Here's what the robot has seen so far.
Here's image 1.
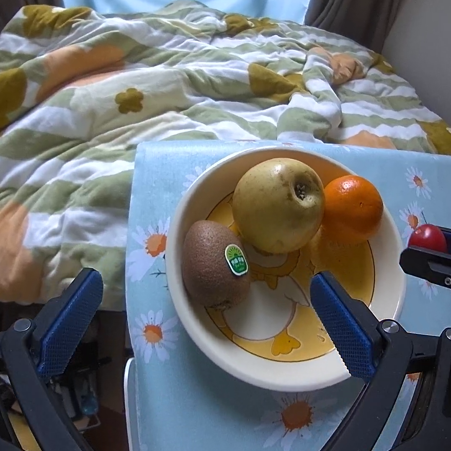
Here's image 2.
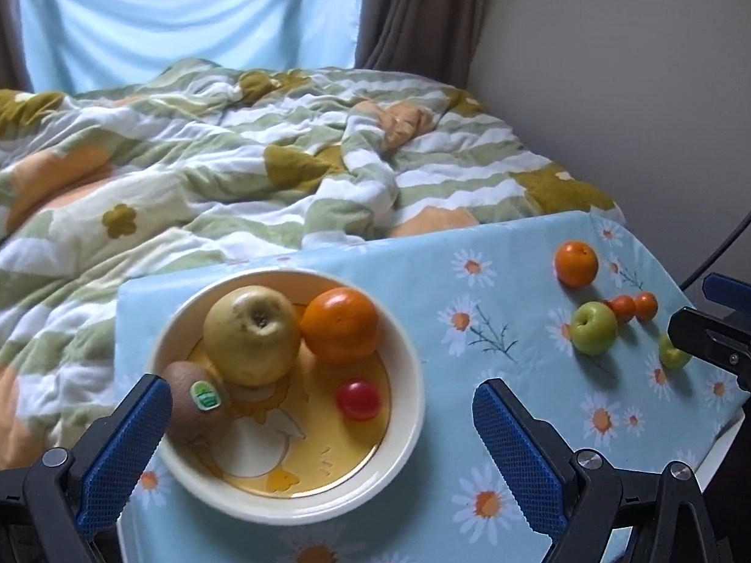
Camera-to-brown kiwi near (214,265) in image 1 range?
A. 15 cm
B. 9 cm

A.

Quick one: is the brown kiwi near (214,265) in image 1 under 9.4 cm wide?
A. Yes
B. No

A.

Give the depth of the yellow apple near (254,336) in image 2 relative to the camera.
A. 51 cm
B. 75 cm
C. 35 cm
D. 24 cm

D.

